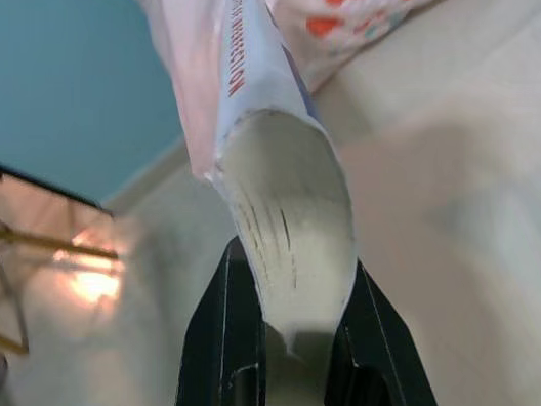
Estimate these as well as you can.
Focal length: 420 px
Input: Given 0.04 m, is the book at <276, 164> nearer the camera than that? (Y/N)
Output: N
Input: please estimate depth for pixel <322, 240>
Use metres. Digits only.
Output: 0.068
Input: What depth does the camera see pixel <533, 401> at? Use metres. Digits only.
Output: 0.205
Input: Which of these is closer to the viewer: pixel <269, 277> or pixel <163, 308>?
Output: pixel <269, 277>
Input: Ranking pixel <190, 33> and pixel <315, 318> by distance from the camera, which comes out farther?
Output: pixel <190, 33>
